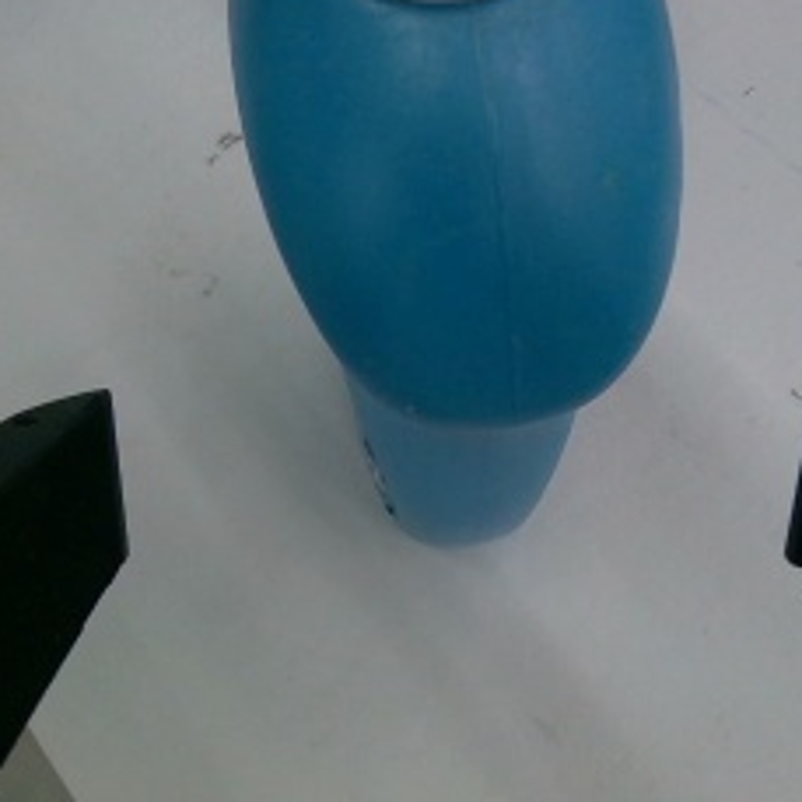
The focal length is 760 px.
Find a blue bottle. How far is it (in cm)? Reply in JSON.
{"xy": [460, 110], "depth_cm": 7.6}
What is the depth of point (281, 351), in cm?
25.0
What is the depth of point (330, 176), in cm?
8.1
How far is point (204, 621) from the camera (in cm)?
22.5
